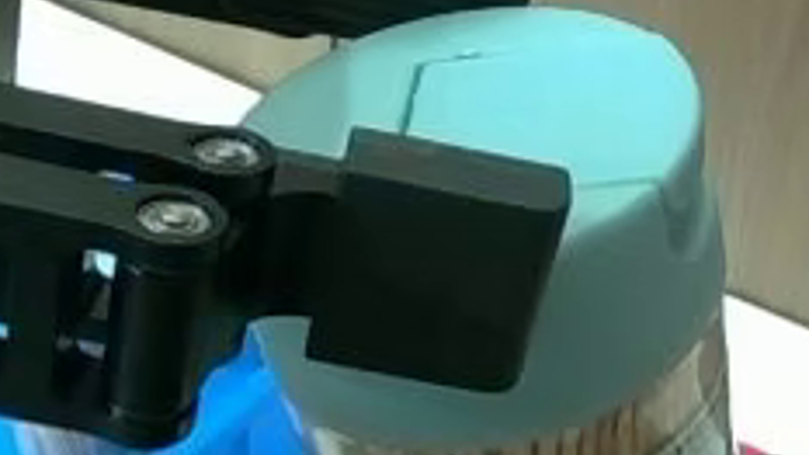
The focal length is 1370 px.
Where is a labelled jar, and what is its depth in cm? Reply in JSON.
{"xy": [519, 411], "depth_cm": 11.6}
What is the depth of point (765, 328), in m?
0.60
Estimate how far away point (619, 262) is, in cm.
11.3
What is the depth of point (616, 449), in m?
0.12
